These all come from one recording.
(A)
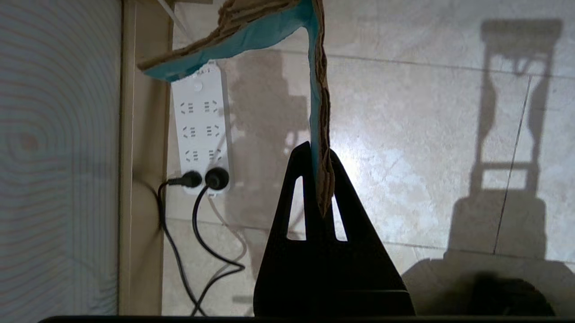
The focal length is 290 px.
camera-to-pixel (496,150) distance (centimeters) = 51.2
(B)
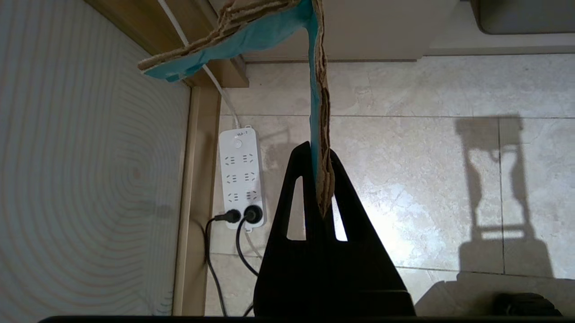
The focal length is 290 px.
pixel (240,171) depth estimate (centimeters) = 64.9
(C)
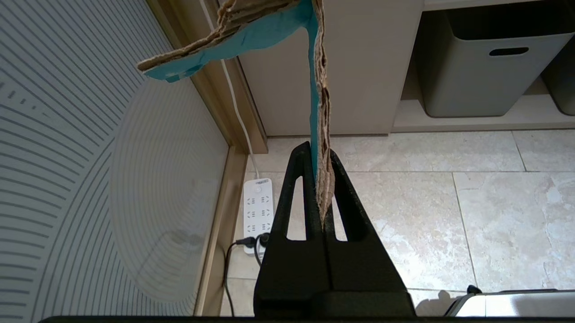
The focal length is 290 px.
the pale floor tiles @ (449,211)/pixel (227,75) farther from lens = pale floor tiles @ (449,211)
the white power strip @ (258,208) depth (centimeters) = 83.9
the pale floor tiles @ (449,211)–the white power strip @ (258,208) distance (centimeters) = 52.6
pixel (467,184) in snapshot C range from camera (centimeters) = 81.5
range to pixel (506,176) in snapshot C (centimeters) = 80.9
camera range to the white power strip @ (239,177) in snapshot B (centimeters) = 64.7
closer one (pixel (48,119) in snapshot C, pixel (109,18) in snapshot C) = pixel (48,119) in snapshot C
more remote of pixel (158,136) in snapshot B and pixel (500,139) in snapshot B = pixel (500,139) in snapshot B
